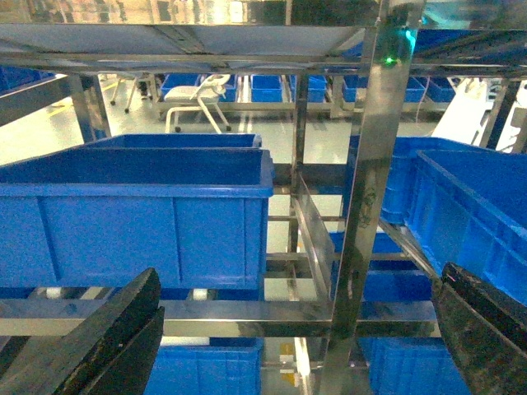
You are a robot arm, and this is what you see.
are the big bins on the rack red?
no, the big bins are blue.

Looking at the image, how far left or right of the fingertips is the large crate @ x=140, y=213? Roughly is fine.
left by 189 millimetres

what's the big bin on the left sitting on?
it's sitting on a metal rack.

After a 430 millimetres push forward along its pointing axis, is the end effector still shy of the large crate @ x=140, y=213?
no

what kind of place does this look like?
an industrial or warehouse-type space

